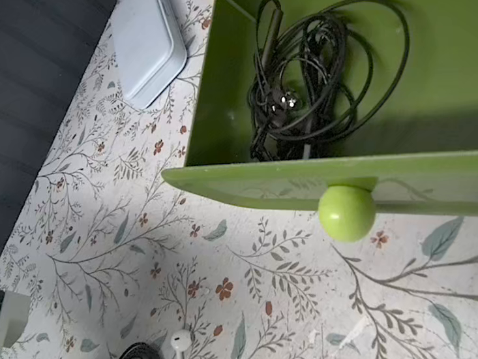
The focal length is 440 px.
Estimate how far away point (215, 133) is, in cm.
25.4
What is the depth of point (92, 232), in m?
0.508
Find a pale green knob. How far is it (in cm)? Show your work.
Position in the image: (345, 207)
Opposite edges: (318, 210), (375, 217)
Apparent size = √((375 − 318)² + (217 − 210)²) = 57 px
Real size ≈ 2.3 cm
Distance = focal length × real size / apparent size = 440 × 2.3 / 57 = 17.8 cm
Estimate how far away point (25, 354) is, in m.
0.501
